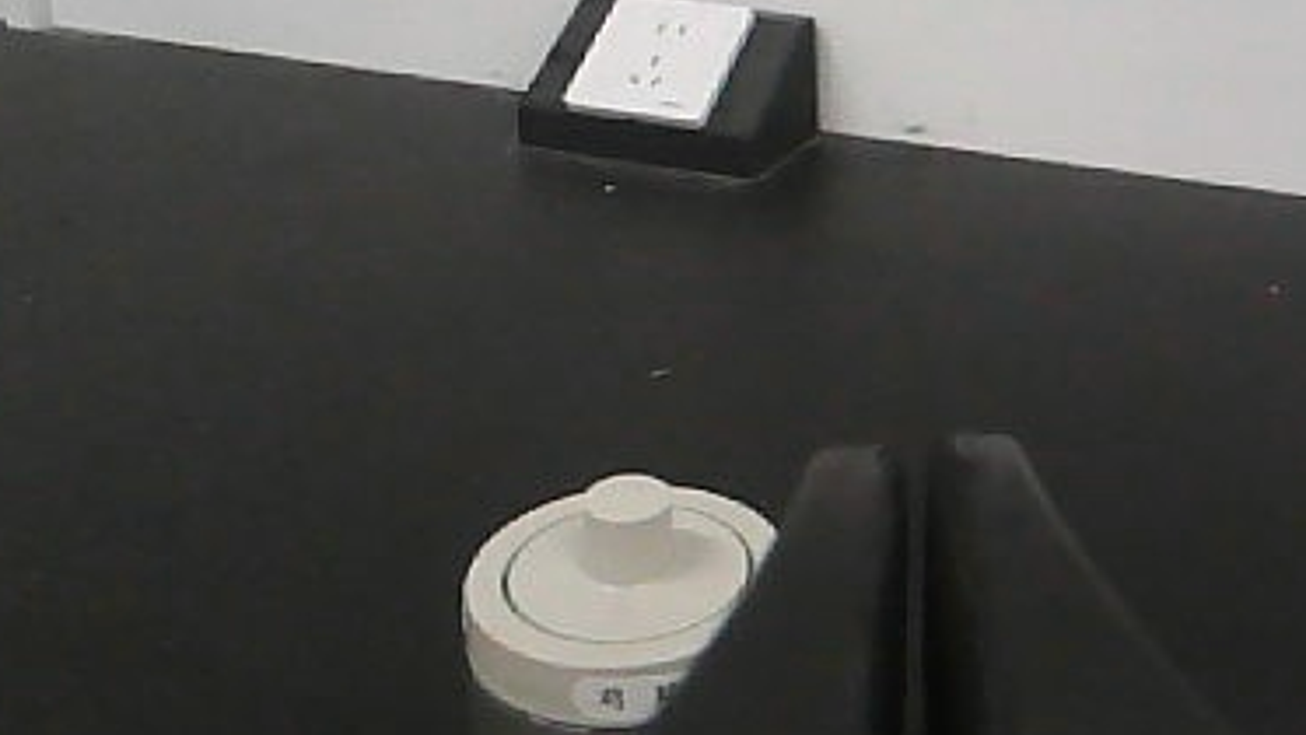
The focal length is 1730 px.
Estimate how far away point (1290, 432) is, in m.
0.677
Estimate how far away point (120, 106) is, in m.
1.037
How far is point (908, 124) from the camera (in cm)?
99.0
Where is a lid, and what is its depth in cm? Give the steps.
Position in the image: (607, 586)
Edges: (520, 708), (668, 487)
Size in the image = √((668 - 520)² + (708 - 487)²) = 266 px
True size ≈ 6.2 cm
Depth = focal length × true size / size in the image = 1730 × 6.2 / 266 = 40.3 cm
